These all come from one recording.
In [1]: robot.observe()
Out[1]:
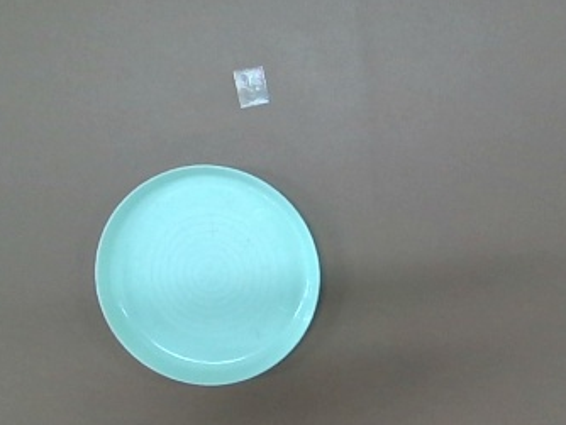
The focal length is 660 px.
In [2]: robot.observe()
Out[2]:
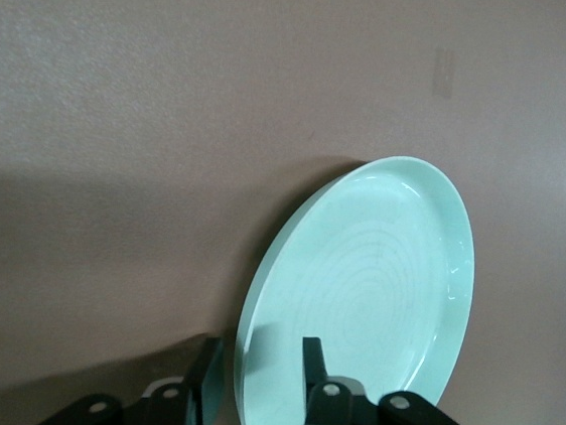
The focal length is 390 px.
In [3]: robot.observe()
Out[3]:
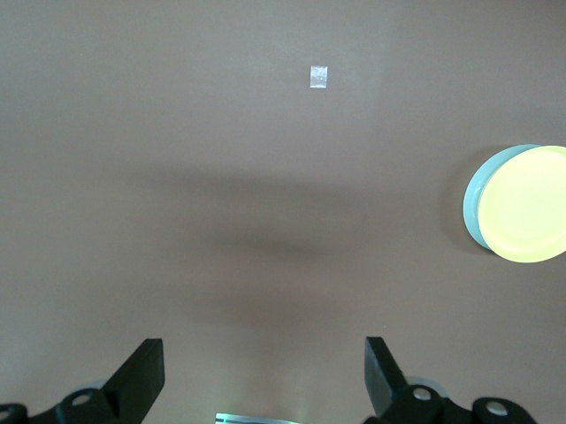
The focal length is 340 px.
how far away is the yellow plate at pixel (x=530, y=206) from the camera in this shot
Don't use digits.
Fifty centimetres.
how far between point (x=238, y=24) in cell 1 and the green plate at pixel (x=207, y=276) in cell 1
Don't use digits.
Twenty centimetres.
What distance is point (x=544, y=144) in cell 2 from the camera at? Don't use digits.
Thirty-five centimetres.
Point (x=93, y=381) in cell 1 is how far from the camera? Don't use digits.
Fifty-seven centimetres.
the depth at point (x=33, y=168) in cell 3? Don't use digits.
Fifty-three centimetres.
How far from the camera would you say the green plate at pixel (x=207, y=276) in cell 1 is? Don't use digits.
Fifty-five centimetres.
